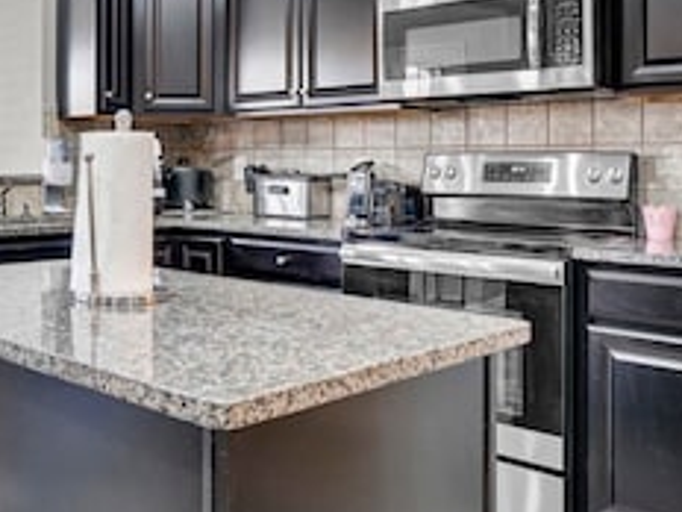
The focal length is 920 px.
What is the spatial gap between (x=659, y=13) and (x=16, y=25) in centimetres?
311

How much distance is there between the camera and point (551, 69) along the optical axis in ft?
9.82

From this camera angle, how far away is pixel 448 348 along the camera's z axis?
138cm

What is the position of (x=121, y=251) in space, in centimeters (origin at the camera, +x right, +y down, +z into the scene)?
(-40, -1, 164)

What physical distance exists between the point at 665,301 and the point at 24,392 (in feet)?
6.20

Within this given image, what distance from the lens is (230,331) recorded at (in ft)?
4.74

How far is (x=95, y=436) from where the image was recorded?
129 cm

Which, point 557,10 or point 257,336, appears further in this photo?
point 557,10

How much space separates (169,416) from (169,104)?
124 inches

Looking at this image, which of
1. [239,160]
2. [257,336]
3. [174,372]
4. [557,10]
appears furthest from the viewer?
[239,160]

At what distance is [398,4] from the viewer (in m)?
3.29

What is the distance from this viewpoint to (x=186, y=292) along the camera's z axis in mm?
1790

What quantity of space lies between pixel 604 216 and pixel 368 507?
7.22 feet

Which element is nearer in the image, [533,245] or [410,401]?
[410,401]

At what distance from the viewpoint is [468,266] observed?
300 centimetres

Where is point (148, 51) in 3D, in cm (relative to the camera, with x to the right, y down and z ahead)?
(-88, -94, 411)

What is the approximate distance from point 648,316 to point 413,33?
1.19m

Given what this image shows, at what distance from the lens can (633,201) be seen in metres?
3.30

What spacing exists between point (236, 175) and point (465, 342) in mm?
3225

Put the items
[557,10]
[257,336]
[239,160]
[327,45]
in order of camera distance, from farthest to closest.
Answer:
[239,160]
[327,45]
[557,10]
[257,336]

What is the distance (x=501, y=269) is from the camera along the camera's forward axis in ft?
9.67

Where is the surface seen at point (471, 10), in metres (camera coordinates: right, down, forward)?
(0.41, -0.81, 3.12)

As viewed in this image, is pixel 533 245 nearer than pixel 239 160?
Yes
